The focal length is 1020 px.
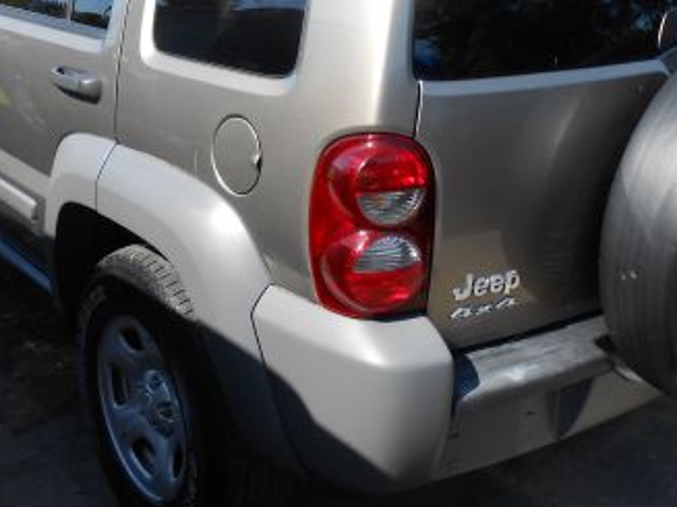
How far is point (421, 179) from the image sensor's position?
2057 mm

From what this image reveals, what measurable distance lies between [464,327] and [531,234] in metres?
0.25

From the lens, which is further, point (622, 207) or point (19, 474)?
point (19, 474)

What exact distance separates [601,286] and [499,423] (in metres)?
0.38

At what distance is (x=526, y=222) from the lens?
2.24m

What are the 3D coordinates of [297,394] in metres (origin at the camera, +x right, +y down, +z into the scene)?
(-0.09, 0.30, 2.20)

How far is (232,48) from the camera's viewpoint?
2297mm

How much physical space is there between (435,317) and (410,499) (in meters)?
1.03

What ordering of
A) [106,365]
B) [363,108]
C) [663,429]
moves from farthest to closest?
1. [663,429]
2. [106,365]
3. [363,108]

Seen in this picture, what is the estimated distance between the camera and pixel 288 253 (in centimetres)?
217

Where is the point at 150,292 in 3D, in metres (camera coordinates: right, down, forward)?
(-0.46, 0.09, 2.50)

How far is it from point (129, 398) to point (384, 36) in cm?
138

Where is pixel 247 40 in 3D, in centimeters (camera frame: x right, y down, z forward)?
(-21, -48, 227)

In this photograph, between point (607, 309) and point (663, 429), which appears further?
point (663, 429)

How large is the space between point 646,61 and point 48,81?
1.66 metres

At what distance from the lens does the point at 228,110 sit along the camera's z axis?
7.41 feet

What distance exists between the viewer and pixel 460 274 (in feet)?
7.16

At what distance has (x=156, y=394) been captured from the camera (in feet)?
8.93

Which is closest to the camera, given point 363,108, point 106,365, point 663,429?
point 363,108

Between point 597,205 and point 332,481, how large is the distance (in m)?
0.86

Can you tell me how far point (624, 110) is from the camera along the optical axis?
2.30m

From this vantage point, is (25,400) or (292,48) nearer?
(292,48)

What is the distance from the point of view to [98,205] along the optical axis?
8.73 feet
